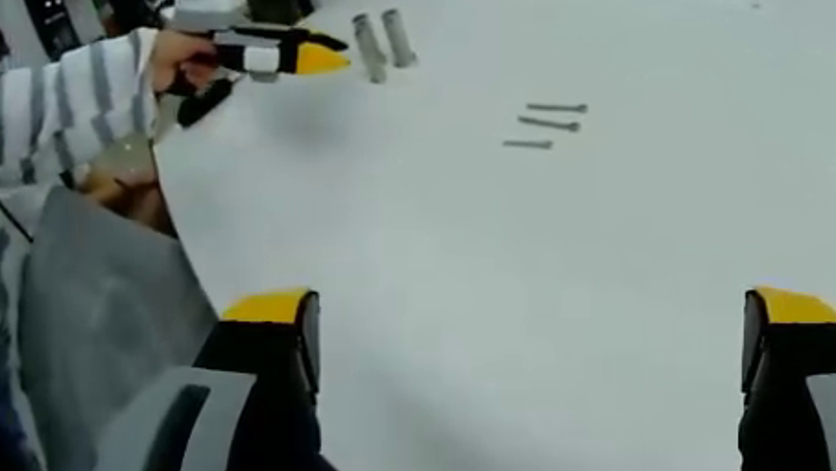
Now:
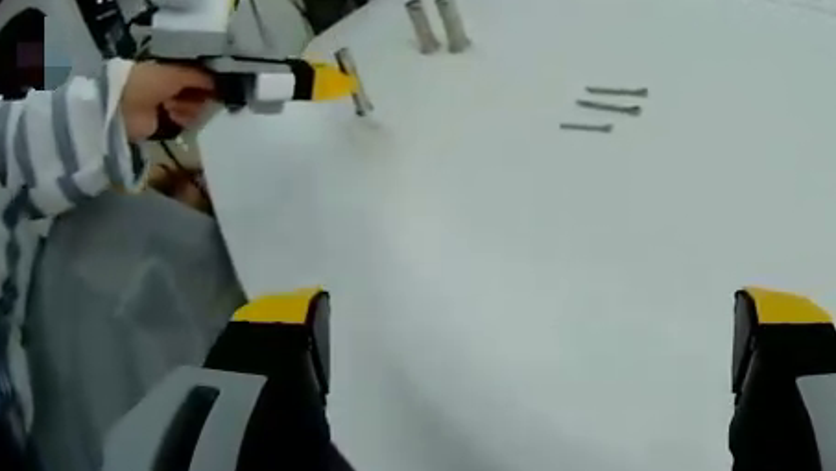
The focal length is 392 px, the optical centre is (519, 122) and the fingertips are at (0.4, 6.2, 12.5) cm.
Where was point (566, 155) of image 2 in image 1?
[511, 172]
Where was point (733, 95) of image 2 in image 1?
[672, 108]
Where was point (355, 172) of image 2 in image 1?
[306, 184]
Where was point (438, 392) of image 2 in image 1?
[414, 394]
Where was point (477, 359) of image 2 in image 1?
[445, 363]
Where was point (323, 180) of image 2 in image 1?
[278, 194]
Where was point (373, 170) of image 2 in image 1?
[325, 186]
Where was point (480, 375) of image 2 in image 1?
[450, 378]
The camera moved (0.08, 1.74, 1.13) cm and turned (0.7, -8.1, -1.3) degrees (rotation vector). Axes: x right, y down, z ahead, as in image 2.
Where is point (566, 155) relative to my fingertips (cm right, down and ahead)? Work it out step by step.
Match in image 1: (511, 172)
Lens distortion: small
With the camera's turn undone = (511, 172) rotated by (-0.7, 8.1, 1.3) degrees = (565, 178)
Shift in y = 178 - 155 = 23 px
Pixels from centre = 178 - 122 = 56 px
Depth = (focal length × move down - pixels from centre × move ahead) / shift = (392 × 1.74 - 56 × 1.13) / 23 = (682.08 - 63.28) / 23 = 618.8 / 23 = 26.9 cm
Right of the camera = (x - centre x) × depth / focal length = (566 - 519) × 26.9 / 392 = 3.2 cm
Down from the camera = (y - centre y) × depth / focal length = (155 - 122) × 26.9 / 392 = 2.3 cm
From the fingertips = (right, down, depth) - fingertips = (3.2, 2.3, 26.9) - (0.4, 6.2, 12.5) = (2.8, -3.9, 14.4) cm
Is that point where the fingertips would close? no
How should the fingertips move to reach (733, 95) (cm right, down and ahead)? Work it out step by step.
Match in image 1: (672, 108)
Lens distortion: too large to triangulate
Estimated depth ≈ 27.8 cm
Right of the camera ≈ 17.0 cm
Down from the camera ≈ -2.2 cm
From the fingertips = (right, down, depth) - fingertips = (17.0, -2.2, 27.8) - (0.4, 6.2, 12.5) = (16.6, -8.4, 15.3) cm
Is that point where the fingertips would close? no
